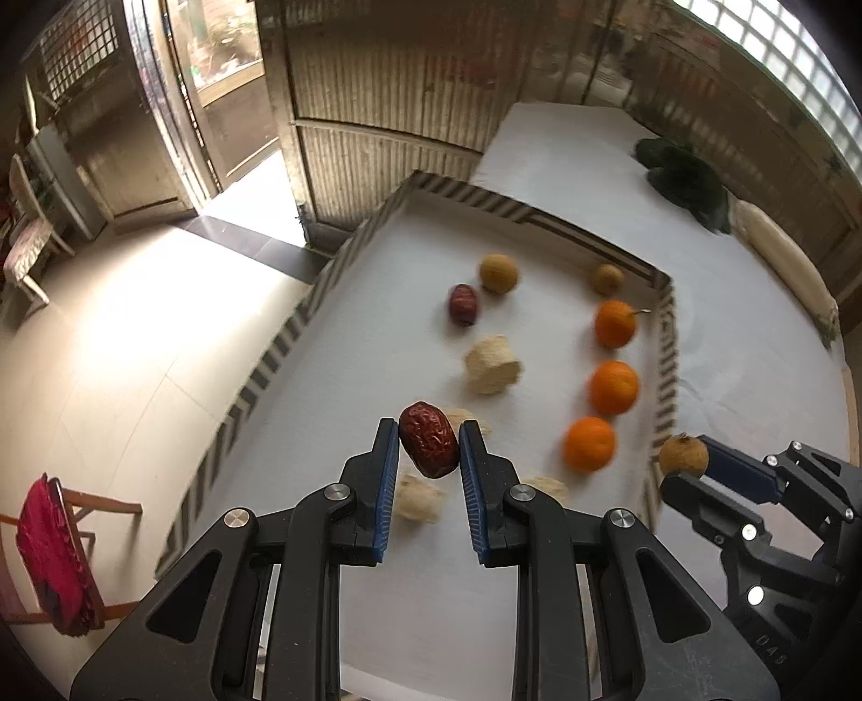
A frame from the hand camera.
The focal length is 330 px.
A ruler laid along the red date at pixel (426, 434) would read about 2.8 cm.
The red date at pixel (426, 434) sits 11.4 cm from the camera.
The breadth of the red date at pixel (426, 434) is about 1.8 cm.
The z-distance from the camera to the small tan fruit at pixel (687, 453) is 10.5 cm.
